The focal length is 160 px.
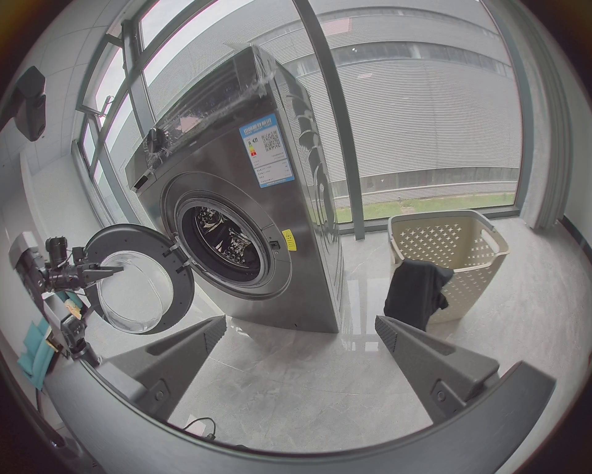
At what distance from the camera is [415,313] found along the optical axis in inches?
13.43

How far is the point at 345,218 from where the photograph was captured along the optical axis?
1103 mm

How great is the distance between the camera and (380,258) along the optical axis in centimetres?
83.7

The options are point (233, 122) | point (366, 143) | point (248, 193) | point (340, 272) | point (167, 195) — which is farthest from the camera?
point (366, 143)

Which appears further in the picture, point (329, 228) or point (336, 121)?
point (336, 121)

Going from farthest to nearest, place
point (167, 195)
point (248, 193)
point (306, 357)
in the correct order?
1. point (306, 357)
2. point (167, 195)
3. point (248, 193)

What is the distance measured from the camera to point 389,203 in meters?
0.969

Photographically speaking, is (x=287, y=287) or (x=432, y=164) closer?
(x=287, y=287)

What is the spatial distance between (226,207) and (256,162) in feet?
0.455

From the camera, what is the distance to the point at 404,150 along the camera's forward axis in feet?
2.464

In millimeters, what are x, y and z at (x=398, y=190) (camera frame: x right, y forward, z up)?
(654, 902, 302)

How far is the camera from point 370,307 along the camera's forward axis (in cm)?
62.4

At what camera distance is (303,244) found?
1.093 feet

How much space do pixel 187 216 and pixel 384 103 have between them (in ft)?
3.408

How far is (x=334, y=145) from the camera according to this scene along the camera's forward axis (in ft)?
2.647

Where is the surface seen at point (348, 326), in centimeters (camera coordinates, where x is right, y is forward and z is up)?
(21.3, 58.3, -36.4)

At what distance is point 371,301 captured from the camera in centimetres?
64.6

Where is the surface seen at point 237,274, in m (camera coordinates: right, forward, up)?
(-0.212, 0.554, -0.135)

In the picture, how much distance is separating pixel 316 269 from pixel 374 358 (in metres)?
0.427

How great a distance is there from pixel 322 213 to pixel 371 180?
0.724 metres

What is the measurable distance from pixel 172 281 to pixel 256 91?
2.028 feet

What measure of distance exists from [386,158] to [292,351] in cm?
109.5
